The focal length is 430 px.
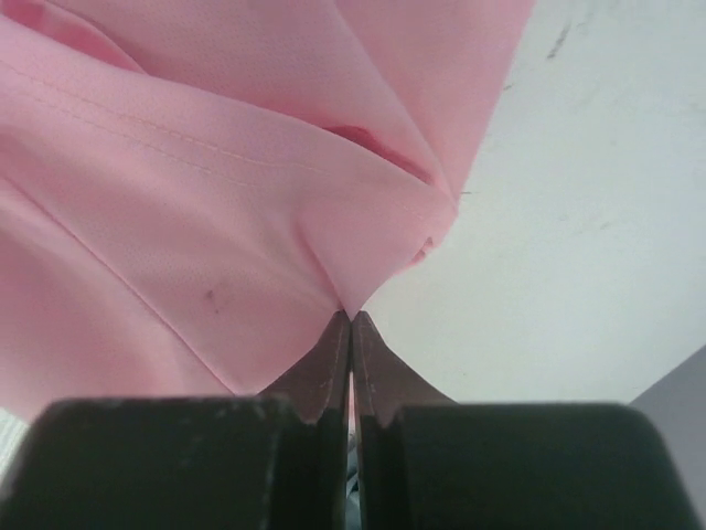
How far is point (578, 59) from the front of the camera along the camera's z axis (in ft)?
0.560

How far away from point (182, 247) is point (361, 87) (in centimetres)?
8.6

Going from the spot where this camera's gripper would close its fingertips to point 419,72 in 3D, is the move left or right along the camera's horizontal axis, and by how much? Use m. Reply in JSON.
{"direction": "right", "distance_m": 0.024}

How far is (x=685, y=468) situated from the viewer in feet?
1.183

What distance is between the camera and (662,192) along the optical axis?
0.226m

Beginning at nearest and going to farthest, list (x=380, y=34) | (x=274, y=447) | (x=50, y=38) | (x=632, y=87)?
(x=274, y=447) → (x=50, y=38) → (x=380, y=34) → (x=632, y=87)

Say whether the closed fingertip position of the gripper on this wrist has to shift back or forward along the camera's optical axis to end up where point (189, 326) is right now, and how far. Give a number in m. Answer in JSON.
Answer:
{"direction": "forward", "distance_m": 0.025}

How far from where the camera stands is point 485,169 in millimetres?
190

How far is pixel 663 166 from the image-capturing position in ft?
0.705

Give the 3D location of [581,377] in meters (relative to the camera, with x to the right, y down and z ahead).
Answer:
(0.167, 0.078, 0.313)

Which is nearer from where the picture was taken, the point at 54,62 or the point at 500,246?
the point at 54,62

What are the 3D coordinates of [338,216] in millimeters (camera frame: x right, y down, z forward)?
(-6, -21, 165)

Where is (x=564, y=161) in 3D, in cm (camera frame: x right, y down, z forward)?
(9.7, -5.0, 19.8)

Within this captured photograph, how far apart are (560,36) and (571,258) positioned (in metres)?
0.119

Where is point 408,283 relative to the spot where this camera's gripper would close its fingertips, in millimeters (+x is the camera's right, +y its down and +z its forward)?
(29, -11, 68)

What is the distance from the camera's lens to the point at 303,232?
16.3 centimetres

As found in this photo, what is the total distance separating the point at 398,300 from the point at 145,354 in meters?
0.120

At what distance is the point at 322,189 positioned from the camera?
0.157 meters

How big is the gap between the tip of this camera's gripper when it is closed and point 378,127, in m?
0.070

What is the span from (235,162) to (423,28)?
78 millimetres

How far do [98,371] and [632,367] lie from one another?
13.86 inches

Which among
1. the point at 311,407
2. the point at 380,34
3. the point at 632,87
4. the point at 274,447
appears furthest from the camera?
the point at 632,87

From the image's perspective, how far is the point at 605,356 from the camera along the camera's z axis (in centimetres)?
30.6

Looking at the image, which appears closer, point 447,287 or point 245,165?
point 245,165

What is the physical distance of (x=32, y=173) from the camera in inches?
5.40

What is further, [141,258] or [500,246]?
[500,246]

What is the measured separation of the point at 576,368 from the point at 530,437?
1.031ft
